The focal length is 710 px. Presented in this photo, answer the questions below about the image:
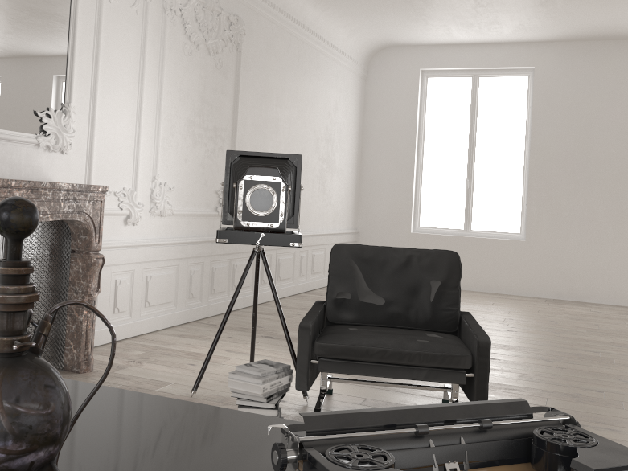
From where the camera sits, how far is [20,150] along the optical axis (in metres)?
4.60

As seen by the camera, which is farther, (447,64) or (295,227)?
(447,64)

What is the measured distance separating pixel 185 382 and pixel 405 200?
728 cm

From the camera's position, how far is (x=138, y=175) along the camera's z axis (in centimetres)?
581

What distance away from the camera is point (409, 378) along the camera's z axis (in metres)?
3.63

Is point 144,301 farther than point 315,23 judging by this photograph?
No

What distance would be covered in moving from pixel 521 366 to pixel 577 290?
521 centimetres

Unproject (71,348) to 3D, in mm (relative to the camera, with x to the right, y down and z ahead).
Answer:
(-1604, 744, 4718)

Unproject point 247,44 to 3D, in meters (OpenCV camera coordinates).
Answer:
(-0.72, -2.05, 7.52)

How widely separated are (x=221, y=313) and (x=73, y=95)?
123 inches

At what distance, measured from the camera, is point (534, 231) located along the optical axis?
422 inches

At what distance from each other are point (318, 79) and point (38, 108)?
17.6 feet

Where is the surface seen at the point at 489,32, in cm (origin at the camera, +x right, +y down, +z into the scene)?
(254, -294, 1018)

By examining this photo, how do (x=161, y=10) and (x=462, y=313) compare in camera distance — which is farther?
(x=161, y=10)

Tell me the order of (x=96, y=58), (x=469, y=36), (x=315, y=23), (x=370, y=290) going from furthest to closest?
(x=469, y=36) > (x=315, y=23) > (x=96, y=58) > (x=370, y=290)

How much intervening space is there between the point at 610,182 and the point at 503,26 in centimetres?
274

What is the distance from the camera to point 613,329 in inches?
315

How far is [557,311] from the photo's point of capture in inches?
364

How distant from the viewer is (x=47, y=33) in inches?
187

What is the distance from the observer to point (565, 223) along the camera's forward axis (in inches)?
416

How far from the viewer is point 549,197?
418 inches

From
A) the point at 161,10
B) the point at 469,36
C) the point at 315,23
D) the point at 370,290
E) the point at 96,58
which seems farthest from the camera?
the point at 469,36

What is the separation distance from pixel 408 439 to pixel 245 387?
2.87 meters
